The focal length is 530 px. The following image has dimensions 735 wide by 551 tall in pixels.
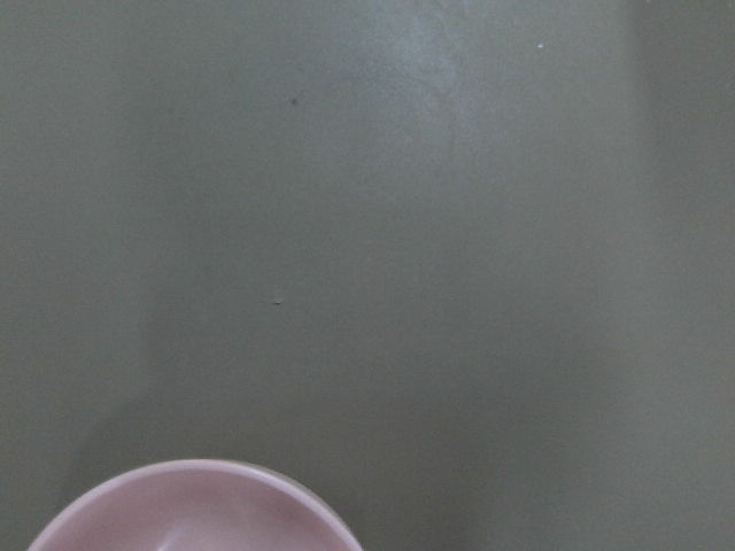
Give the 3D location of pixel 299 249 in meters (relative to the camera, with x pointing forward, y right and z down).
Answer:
(0.241, -0.032, -0.011)

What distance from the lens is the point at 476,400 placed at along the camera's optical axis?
9.14 inches

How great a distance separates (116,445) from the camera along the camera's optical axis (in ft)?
0.76

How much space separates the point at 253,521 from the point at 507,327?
0.439ft

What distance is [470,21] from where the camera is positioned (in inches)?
9.94

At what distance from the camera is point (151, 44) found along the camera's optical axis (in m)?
0.25

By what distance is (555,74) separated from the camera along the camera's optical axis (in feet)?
0.82

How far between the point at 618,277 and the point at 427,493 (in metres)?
0.13

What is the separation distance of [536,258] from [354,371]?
9.6cm

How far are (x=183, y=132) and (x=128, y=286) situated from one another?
75 mm

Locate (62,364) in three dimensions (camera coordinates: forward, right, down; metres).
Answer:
(0.236, -0.137, 0.040)

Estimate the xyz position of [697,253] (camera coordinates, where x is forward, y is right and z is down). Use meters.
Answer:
(0.238, 0.148, -0.009)

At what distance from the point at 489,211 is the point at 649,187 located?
0.242ft

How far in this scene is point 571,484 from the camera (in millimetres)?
227

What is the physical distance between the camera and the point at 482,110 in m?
0.25

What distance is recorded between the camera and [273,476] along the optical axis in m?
0.20

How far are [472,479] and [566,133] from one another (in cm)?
16.1

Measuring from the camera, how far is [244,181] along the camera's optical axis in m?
0.24
